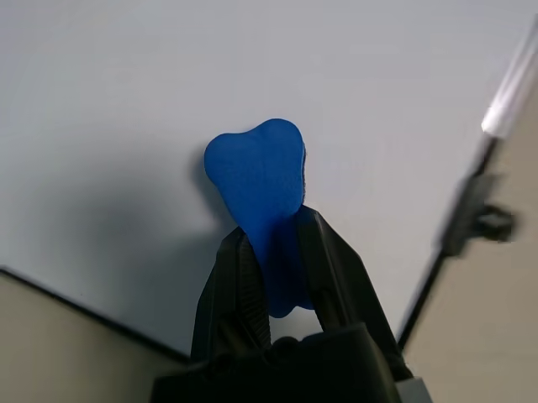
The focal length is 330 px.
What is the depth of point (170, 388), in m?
0.067
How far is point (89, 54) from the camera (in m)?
0.167
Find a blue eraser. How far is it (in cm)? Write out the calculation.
Location: (255, 167)
Opposite edges: (247, 132), (299, 305)
Size in pixels = √((299 - 247)² + (305 - 132)²) = 181 px
Physical size ≈ 7.1 cm
Depth = focal length × physical size / size in pixels = 330 × 7.1 / 181 = 12.9 cm
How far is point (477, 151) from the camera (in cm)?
15.0
